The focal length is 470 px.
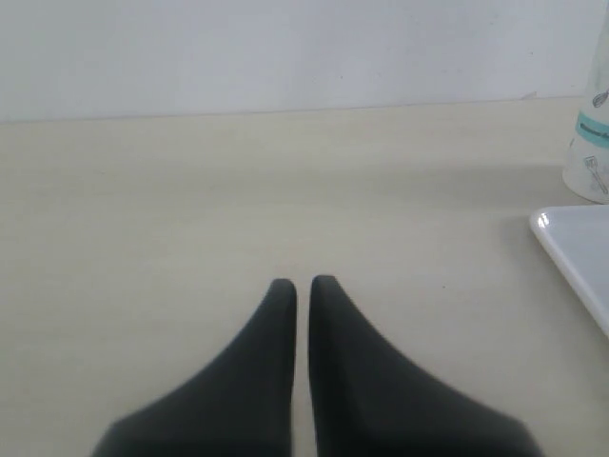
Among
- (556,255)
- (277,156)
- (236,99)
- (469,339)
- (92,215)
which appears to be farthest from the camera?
(236,99)

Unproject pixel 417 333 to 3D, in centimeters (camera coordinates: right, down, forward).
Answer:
(8.1, 9.0, 33.3)

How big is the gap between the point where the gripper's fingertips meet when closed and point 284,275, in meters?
0.270

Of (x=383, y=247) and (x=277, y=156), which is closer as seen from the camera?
(x=383, y=247)

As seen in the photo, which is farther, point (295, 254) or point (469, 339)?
point (295, 254)

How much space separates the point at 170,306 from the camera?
0.363 m

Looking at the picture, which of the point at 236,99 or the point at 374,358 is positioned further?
the point at 236,99

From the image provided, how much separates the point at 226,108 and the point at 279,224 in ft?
0.917

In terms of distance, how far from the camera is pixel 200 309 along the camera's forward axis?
0.359 meters

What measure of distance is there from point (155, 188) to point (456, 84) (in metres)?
0.426

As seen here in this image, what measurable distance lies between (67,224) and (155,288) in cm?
14.3

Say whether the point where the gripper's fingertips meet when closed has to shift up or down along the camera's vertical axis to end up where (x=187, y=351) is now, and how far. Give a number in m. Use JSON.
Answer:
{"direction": "down", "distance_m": 0.069}

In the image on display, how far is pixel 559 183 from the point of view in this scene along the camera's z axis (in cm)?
49.1

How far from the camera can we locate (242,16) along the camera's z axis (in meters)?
0.590

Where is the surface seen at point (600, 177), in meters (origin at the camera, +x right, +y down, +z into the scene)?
(0.278, -0.028, 0.441)

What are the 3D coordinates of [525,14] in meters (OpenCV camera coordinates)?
(0.284, -0.245, 0.602)

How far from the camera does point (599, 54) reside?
419 mm

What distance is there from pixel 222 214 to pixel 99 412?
0.705 ft

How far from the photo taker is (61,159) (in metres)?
0.571

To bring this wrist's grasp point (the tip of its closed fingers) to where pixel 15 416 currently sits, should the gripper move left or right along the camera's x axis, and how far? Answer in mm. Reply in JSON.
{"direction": "left", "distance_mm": 179}

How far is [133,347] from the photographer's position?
332 mm

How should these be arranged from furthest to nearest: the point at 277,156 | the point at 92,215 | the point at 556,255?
the point at 277,156
the point at 92,215
the point at 556,255

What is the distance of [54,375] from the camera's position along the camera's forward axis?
0.315 meters

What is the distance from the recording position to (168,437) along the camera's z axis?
0.052 m

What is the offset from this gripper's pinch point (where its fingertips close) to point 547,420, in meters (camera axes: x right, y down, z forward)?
(0.142, 0.093, 0.158)

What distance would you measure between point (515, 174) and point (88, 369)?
0.443 meters

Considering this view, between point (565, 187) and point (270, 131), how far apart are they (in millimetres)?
348
